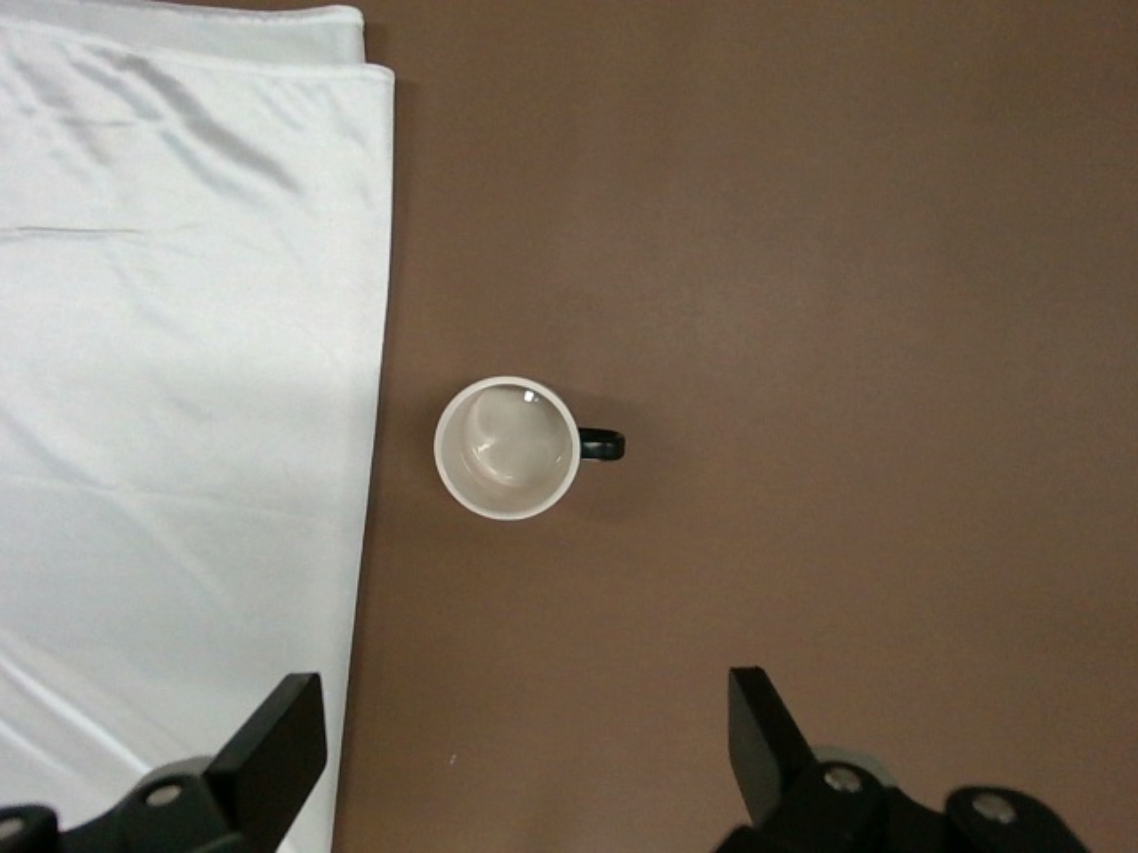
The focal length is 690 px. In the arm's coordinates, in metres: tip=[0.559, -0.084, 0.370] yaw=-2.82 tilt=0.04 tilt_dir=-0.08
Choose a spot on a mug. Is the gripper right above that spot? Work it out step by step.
Mug: at (511, 445)
Going straight down, the gripper lands at: (567, 476)
Offset right in the image ≈ -0.045 m
Offset up in the image ≈ 0.011 m
Image right, in the arm's axes = (cos(yaw), sin(yaw)) = (cos(-2.82), sin(-2.82)) = (-0.949, -0.316)
Image up, in the arm's axes = (-sin(yaw), cos(yaw)) = (0.316, -0.949)
Move = offset right · image right + offset up · image up = -0.045 · (-0.949, -0.316) + 0.011 · (0.316, -0.949) = (0.046, 0.004) m
New position = tip + move = (0.559, -0.084) + (0.046, 0.004) = (0.605, -0.080) m
Length of the move = √(0.046² + 0.004²) = 0.046 m
Lined up (within 0.02 m)? 0.046 ≥ 0.02, so no
